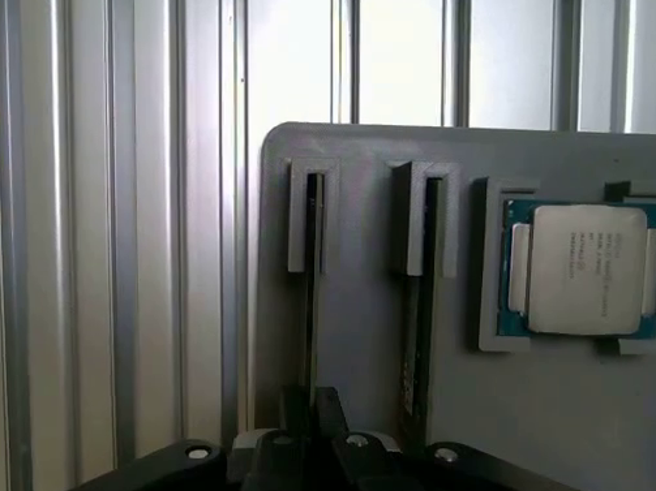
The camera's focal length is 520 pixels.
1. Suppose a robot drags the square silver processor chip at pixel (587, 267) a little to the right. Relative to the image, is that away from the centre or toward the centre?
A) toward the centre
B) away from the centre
B
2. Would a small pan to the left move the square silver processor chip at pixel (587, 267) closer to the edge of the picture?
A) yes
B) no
A
